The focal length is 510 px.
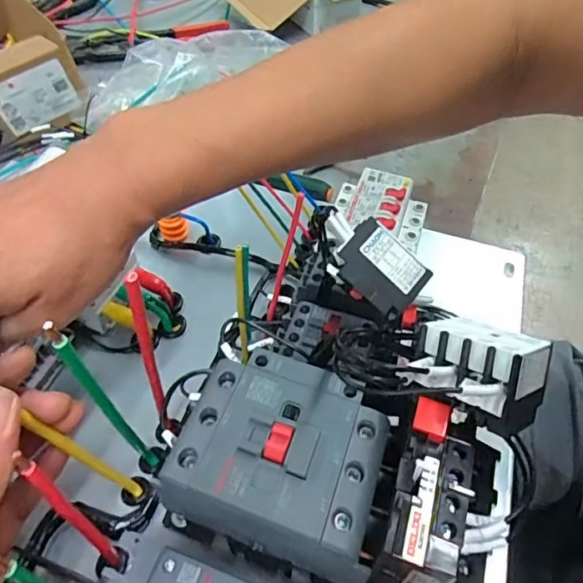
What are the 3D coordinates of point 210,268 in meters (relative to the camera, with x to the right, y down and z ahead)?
(-0.073, -0.023, 0.465)

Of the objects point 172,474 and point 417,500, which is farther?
point 172,474

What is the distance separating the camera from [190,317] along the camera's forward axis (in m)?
0.470

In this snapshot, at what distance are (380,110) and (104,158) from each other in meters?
0.149

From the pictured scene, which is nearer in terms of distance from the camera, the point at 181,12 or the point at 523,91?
the point at 523,91

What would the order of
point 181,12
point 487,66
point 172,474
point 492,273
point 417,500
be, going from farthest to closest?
point 181,12
point 492,273
point 487,66
point 172,474
point 417,500

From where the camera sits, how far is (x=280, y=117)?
0.852 feet

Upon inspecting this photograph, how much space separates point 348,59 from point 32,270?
0.187m

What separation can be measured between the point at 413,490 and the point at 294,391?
0.233ft

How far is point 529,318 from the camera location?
3.852ft

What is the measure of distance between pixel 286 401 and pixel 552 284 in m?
1.155

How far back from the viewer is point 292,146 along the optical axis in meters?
0.269

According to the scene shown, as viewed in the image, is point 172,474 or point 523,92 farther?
point 523,92

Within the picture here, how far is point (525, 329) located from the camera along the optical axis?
1158 millimetres

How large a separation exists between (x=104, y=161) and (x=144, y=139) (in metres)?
0.022

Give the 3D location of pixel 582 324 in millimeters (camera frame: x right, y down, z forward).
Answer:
(680, 71, 1182)

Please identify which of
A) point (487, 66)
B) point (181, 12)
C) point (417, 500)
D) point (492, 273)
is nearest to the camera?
point (417, 500)

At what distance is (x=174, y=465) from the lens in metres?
0.242

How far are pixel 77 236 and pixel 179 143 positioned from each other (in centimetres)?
6.6

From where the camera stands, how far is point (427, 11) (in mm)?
257

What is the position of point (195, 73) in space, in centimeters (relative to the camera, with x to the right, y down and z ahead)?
(-10.0, -22.7, 50.3)

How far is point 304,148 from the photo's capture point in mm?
272

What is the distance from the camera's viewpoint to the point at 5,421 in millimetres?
231
